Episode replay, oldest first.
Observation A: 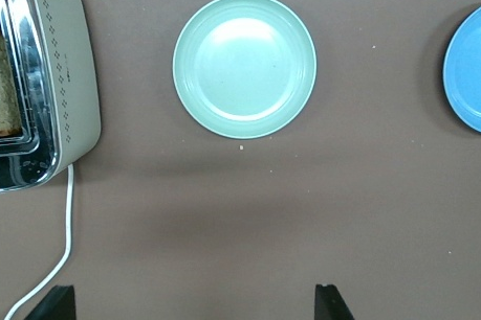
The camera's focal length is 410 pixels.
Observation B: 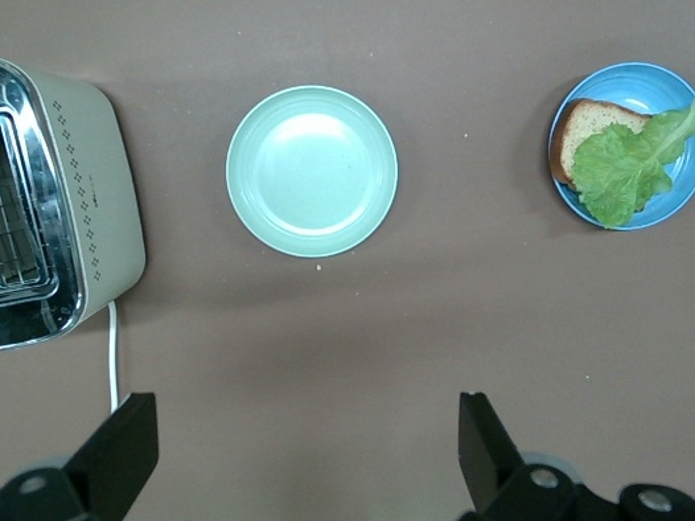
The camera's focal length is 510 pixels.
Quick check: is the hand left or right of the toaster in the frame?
Right
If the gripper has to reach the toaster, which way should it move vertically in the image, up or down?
Up
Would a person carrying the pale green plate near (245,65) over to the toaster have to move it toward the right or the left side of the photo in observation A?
Left
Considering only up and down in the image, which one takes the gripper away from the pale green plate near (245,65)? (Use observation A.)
Down
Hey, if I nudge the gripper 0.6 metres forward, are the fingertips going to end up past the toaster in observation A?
Yes
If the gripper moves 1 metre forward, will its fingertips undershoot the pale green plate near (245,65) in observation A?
No
